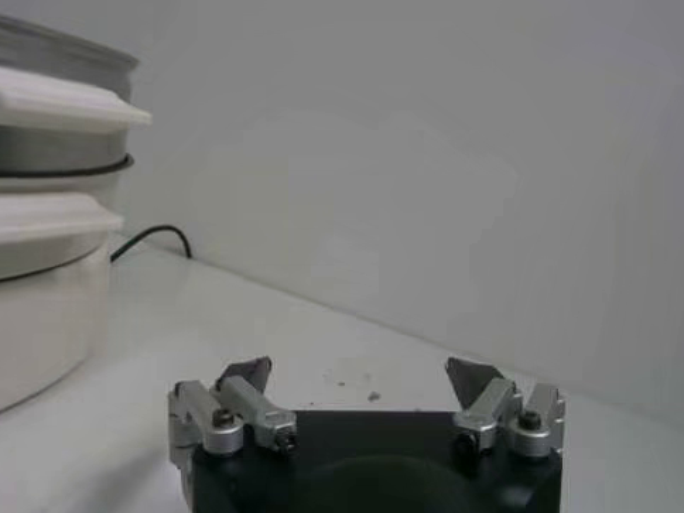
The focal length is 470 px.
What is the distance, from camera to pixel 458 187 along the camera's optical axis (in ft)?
1.591

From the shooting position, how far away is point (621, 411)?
18.25 inches

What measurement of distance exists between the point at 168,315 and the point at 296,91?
0.917 ft

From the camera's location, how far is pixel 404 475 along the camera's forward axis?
0.131 meters

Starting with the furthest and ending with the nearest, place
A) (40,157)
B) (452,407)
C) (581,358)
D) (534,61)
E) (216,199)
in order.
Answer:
1. (216,199)
2. (581,358)
3. (534,61)
4. (452,407)
5. (40,157)

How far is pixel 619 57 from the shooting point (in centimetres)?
41.7

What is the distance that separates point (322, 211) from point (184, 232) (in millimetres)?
201

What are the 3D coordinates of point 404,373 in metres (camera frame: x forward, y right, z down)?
(0.436, 0.058, 0.109)

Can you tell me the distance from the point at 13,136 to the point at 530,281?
44.3 centimetres

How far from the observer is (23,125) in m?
0.209

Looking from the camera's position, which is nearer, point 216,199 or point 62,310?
point 62,310

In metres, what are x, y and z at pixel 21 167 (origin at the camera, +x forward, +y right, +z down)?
(0.236, -0.163, -0.045)

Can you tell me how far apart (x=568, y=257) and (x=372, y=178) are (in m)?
0.216

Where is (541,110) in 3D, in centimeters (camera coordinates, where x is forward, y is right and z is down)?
(44.5, 19.0, -13.8)

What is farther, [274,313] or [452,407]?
[274,313]

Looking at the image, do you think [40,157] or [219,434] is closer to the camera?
[219,434]

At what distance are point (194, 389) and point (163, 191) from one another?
501 mm

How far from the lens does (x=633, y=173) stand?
1.411ft

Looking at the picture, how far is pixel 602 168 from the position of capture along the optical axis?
17.26 inches

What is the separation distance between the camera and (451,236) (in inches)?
19.58

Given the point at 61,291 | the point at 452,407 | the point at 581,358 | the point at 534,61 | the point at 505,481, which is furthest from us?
the point at 581,358

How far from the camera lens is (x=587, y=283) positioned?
462 mm

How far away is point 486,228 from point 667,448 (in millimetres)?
256
